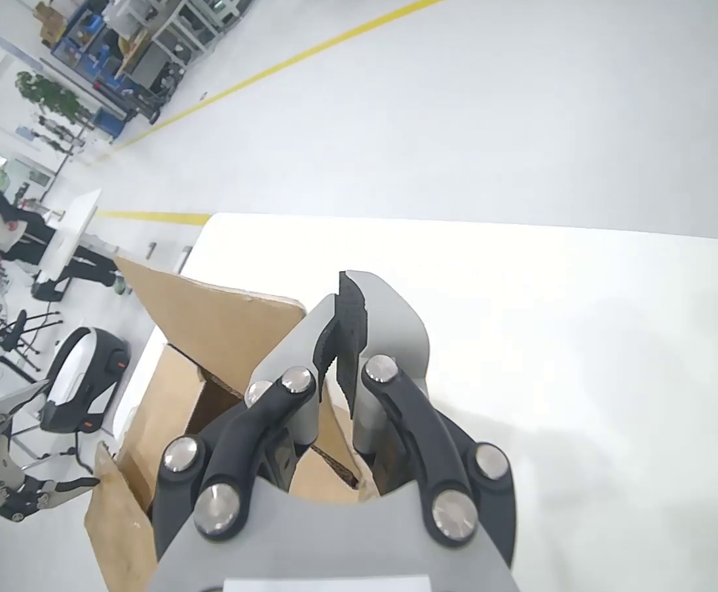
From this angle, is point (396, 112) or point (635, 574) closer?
point (635, 574)

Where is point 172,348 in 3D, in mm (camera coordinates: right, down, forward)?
(-207, 58, 332)

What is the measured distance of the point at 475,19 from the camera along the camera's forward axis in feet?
4.67

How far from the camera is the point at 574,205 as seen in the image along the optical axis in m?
0.91

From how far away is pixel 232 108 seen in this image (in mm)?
2704

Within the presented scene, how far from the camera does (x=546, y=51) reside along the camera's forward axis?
1146 mm

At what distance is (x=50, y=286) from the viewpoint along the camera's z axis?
11.126 feet

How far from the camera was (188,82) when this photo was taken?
3991mm

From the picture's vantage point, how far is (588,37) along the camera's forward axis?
1065 mm

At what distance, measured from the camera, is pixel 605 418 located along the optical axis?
0.25m

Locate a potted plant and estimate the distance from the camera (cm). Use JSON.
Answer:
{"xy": [48, 93], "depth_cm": 422.0}

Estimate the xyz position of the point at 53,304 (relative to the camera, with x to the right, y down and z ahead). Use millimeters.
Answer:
(-3855, 111, 3594)

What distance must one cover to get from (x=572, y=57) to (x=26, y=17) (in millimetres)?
6738

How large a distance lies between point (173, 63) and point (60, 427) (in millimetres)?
5133

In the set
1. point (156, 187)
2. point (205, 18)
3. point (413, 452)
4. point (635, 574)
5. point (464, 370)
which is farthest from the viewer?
point (205, 18)

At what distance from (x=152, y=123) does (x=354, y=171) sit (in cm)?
435.1

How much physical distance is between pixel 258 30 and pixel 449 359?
4.24m

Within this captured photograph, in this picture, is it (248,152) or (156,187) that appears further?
(156,187)
